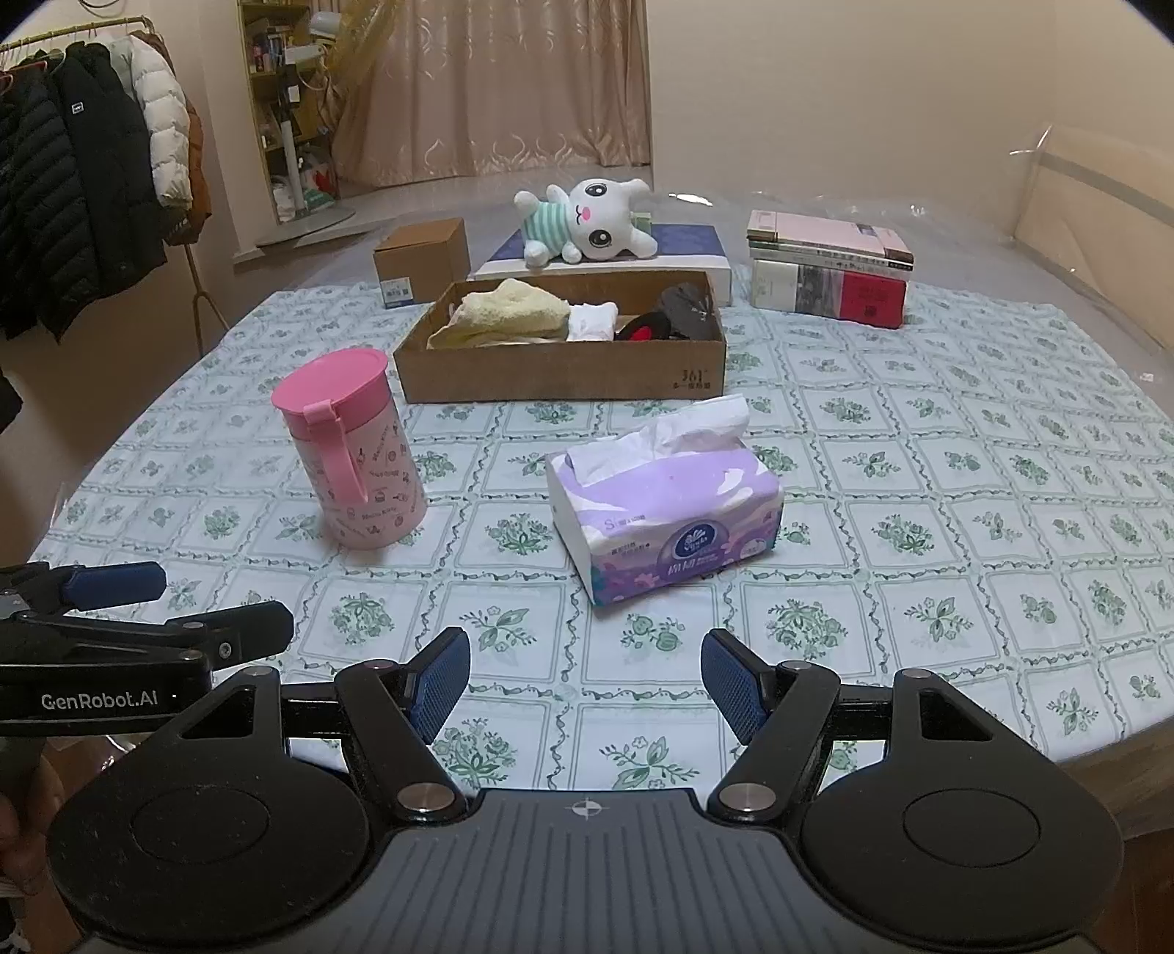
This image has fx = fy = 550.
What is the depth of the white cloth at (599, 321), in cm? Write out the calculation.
Physical size ≈ 5.3 cm
Edges: (568, 322), (616, 321)
Apparent size = √((616 - 568)² + (322 - 321)²) = 48 px
Depth = focal length × physical size / apparent size = 550 × 5.3 / 48 = 60.7 cm
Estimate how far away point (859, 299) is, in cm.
64.6
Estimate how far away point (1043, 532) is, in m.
0.360
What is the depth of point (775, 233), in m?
0.650
